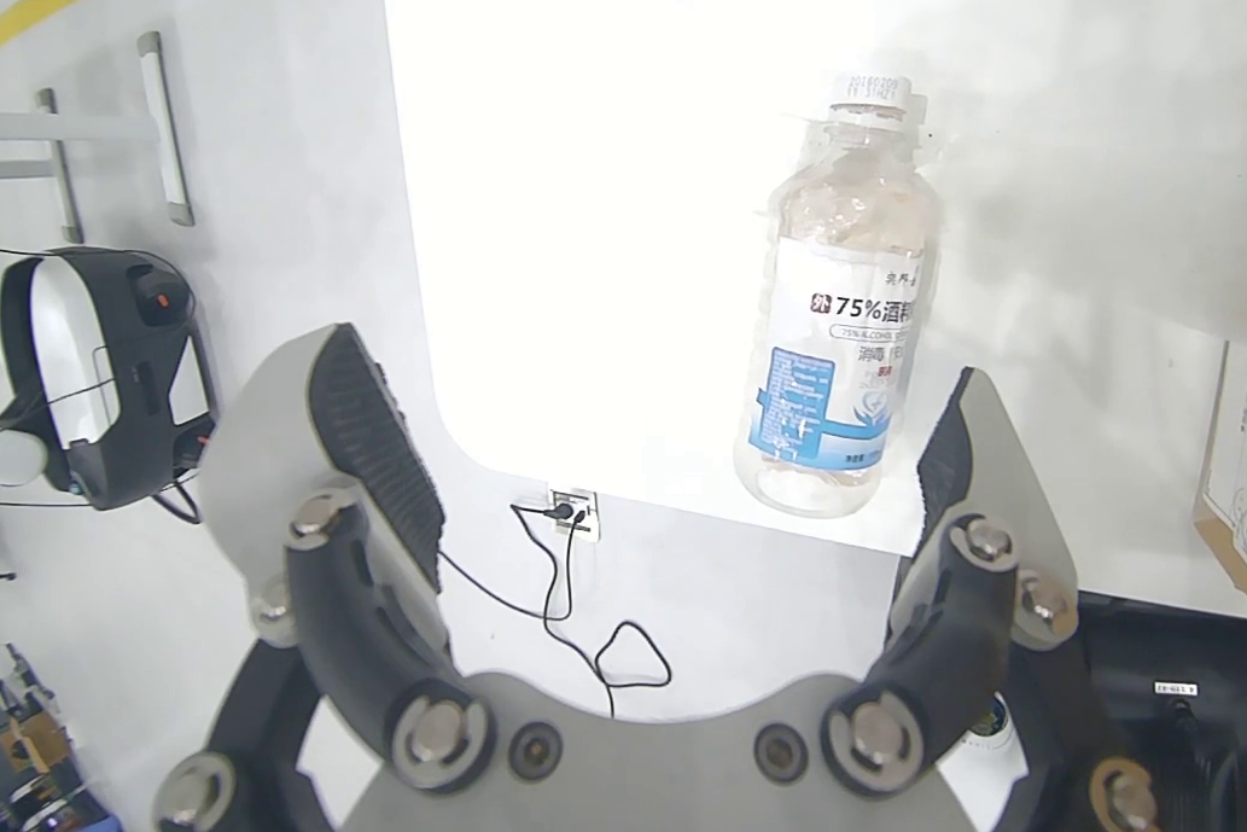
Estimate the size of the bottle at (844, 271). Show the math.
True size ≈ 17.6 cm
Opposite edges: (809, 516), (873, 75)
Apparent size = √((873 − 809)² + (516 − 75)²) = 446 px
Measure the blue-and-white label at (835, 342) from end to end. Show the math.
True size ≈ 8.7 cm
Opposite edges: (816, 467), (850, 251)
Apparent size = √((850 − 816)² + (467 − 251)²) = 219 px
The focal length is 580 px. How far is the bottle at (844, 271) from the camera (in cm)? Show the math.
Distance from the camera = focal length × true size ÷ apparent size = 580 × 17.6 ÷ 446 = 22.9 cm
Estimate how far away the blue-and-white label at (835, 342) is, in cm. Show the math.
Distance from the camera = focal length × true size ÷ apparent size = 580 × 8.7 ÷ 219 = 23.0 cm
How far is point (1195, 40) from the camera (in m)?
0.199
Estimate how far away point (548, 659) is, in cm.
127.5
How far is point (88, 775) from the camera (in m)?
3.303
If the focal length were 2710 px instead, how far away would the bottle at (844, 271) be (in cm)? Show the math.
Distance from the camera = focal length × true size ÷ apparent size = 2710 × 17.6 ÷ 446 = 106.9 cm
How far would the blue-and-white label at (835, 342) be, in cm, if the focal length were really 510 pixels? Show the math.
Distance from the camera = focal length × true size ÷ apparent size = 510 × 8.7 ÷ 219 = 20.3 cm
